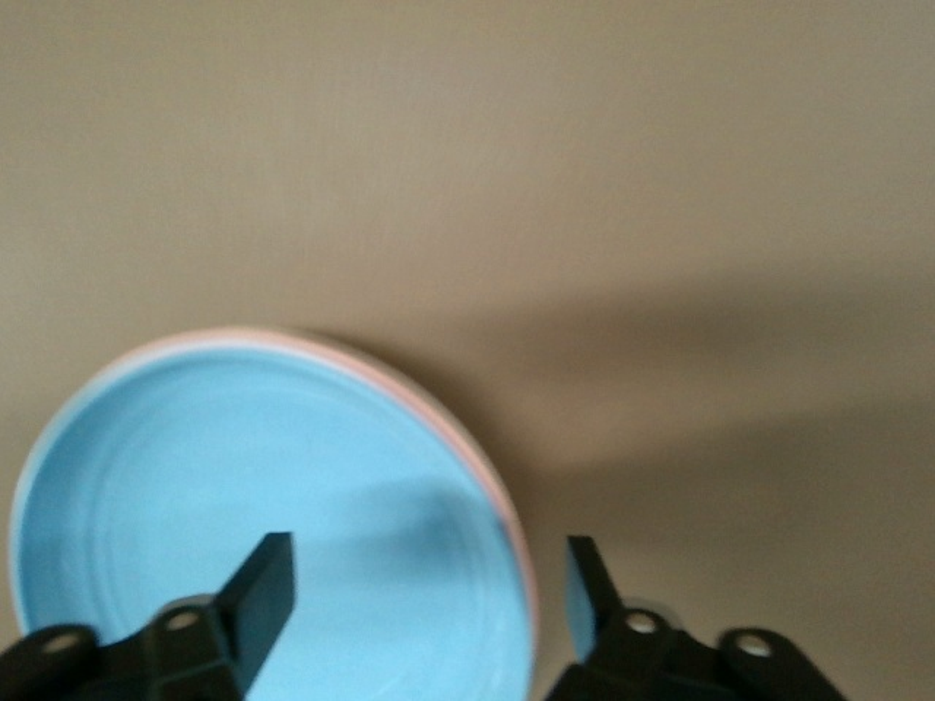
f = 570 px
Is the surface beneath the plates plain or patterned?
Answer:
Plain, with shadows
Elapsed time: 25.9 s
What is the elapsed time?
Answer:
The elapsed time is 25.9 s.
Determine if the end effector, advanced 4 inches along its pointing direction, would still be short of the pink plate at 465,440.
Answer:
No
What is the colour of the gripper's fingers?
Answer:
Black
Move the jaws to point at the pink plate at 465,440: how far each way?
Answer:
Right by 0.4 inches, up by 0.9 inches
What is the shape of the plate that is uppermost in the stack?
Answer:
Round
